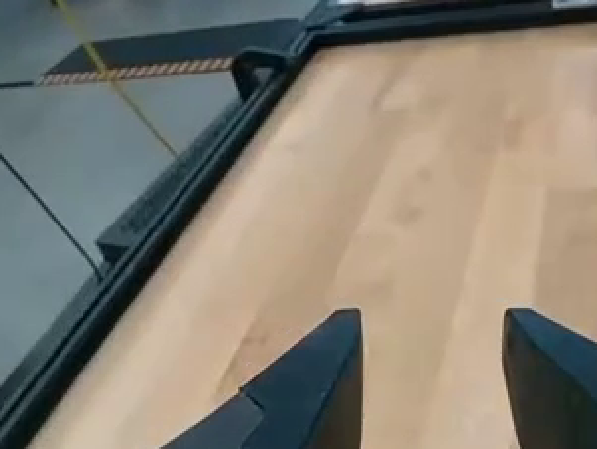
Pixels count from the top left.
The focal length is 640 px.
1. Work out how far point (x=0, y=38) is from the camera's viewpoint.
450.1 centimetres
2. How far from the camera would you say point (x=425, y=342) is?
39.1 centimetres
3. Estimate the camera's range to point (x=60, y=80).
355.1 centimetres
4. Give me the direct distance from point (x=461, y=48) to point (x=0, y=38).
448.7 centimetres
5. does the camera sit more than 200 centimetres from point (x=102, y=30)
Yes
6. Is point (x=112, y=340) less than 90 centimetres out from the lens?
Yes
